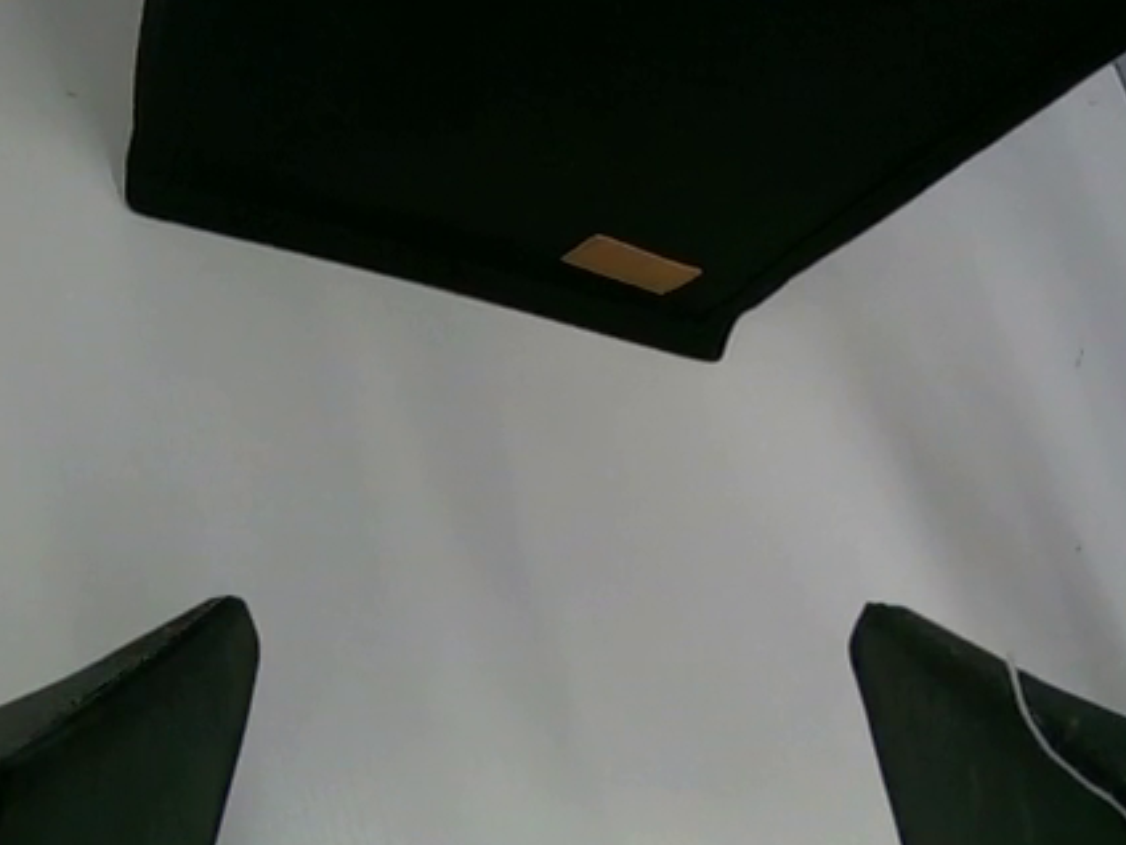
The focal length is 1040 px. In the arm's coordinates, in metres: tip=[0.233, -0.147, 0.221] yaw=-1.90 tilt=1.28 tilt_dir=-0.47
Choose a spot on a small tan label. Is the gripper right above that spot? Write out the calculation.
Small tan label: pixel (630, 259)
Spot straight below the gripper: (269, 785)
Offset right in the picture ≈ 0.108 m
Offset up in the picture ≈ 0.205 m
Picture right, in the arm's axes = (cos(yaw), sin(yaw)) = (cos(-1.90), sin(-1.90)) = (-0.323, -0.946)
Picture up, in the arm's axes = (-sin(yaw), cos(yaw)) = (0.946, -0.323)
Move = offset right × picture right + offset up × picture up = 0.108 × (-0.323, -0.946) + 0.205 × (0.946, -0.323) = (0.159, -0.168) m
New position = tip + move = (0.233, -0.147) + (0.159, -0.168) = (0.392, -0.315) m
Length of the move = √(0.159² + (-0.168)²) = 0.231 m
Lined up (within 0.02 m)? 0.231 ≥ 0.02, so no
